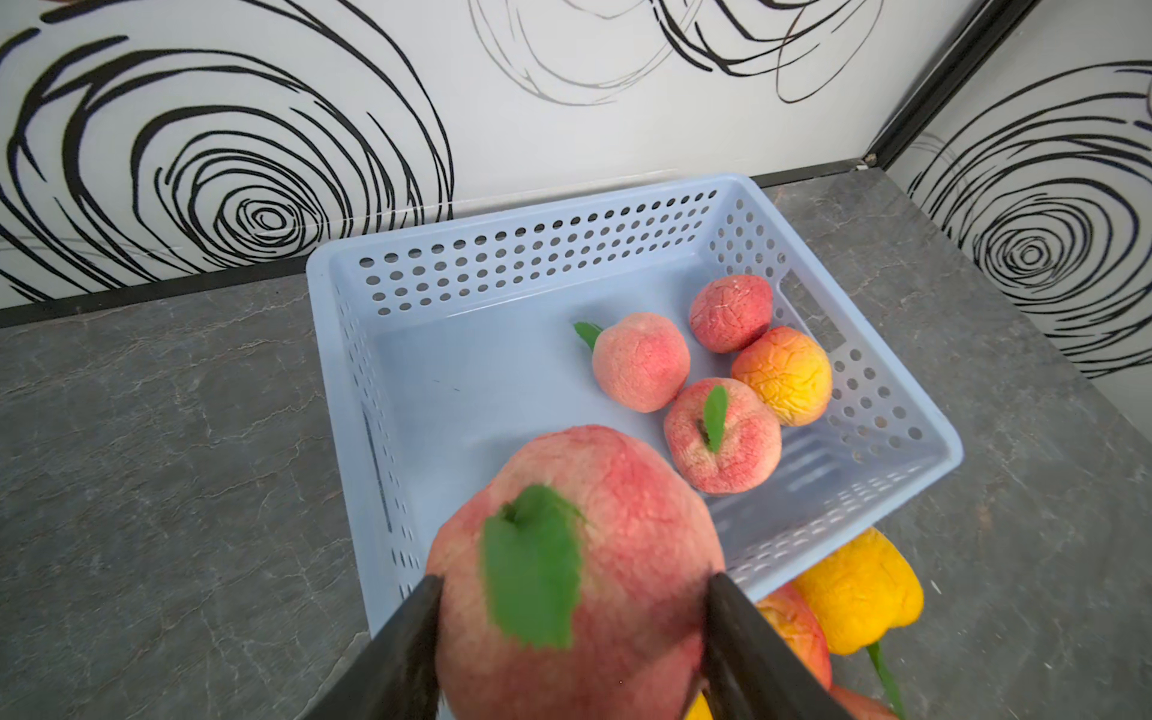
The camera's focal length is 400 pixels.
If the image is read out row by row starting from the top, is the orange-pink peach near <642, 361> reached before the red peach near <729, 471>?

yes

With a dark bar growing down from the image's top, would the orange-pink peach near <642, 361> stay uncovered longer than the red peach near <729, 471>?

no

